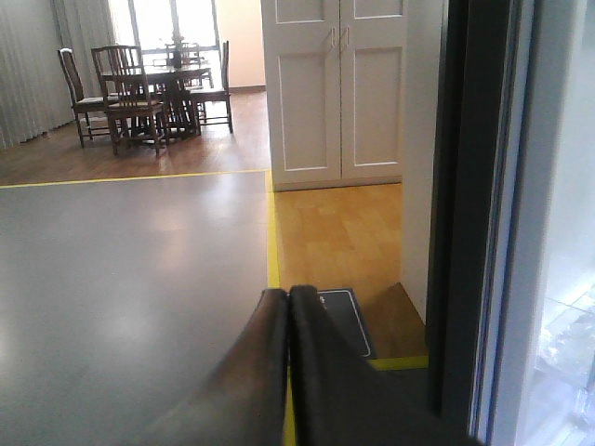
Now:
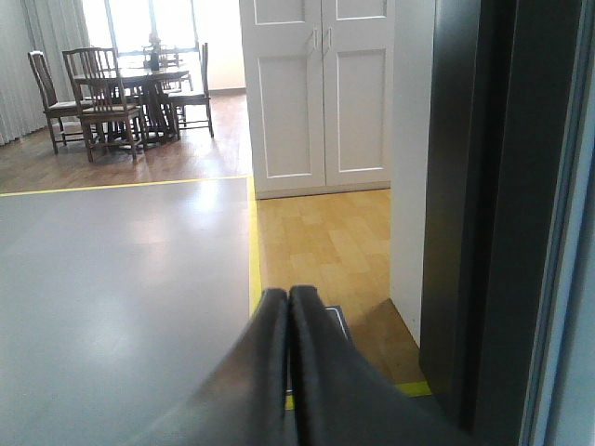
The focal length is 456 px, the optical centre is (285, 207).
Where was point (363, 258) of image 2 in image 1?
[376, 247]
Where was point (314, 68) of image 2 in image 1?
[332, 65]
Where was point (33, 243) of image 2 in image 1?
[64, 229]
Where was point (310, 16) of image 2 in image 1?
[328, 15]
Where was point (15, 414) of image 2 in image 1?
[54, 377]
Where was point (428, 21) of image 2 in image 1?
[436, 21]
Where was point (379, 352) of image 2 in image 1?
[388, 330]
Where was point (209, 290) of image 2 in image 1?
[229, 272]
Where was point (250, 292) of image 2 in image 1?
[268, 276]
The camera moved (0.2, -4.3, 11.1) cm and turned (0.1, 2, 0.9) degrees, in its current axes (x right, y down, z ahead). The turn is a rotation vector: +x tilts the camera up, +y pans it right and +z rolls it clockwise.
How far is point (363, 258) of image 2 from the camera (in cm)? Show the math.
In image 1: (376, 247)
Lens distortion: small
Without the rotation = (376, 247) rotated by (-0.1, -2, -0.9) degrees = (360, 246)
Shift in y = 246 - 258 = -12 px
Pixels from centre = 246 - 207 = 39 px
Depth = (focal length * move down - pixels from centre * move ahead) / shift = (456 * (-4.3) - 39 * 11.1) / (-12) = (-1960.8 - 432.9) / (-12) = -2393.7 / (-12) = 199.5 cm
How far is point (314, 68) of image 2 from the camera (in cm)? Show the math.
In image 1: (332, 65)
Lens distortion: small
Without the rotation = (332, 65) rotated by (-0.1, -2, -0.9) degrees = (314, 66)
Shift in y = 66 - 68 = -2 px, too small to triangulate
Estimated depth: about 244.7 cm
